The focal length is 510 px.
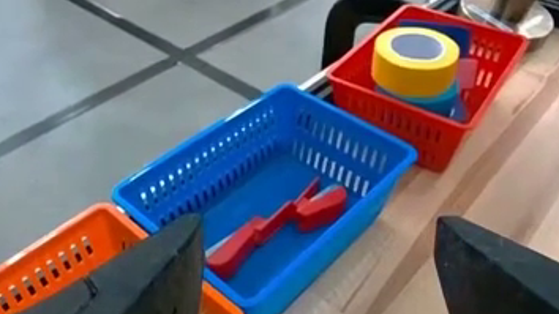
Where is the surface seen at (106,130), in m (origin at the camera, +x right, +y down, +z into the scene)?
(-0.608, -0.094, 1.794)

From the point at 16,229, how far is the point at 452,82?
141.3 centimetres

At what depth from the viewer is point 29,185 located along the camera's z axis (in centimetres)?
159.1

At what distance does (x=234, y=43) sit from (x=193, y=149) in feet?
6.533

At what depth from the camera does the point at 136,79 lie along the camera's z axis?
203.0 centimetres

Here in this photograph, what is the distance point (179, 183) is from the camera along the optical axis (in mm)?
321

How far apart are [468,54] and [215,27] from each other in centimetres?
204.5

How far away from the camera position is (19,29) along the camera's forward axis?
2.346 meters

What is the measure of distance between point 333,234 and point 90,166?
59.95 inches

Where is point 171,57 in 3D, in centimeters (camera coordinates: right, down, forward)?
(-45.5, -41.8, 215.4)

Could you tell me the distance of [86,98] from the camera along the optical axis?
1.938m

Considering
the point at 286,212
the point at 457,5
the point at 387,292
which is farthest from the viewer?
the point at 457,5

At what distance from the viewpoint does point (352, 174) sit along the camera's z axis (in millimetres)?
354

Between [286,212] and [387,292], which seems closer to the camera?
[387,292]

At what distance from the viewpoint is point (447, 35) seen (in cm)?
42.9

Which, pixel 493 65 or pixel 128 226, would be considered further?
pixel 493 65

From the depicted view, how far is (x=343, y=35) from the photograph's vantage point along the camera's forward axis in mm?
534

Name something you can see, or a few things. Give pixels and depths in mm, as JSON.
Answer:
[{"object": "red staple remover", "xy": [277, 221], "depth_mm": 332}]
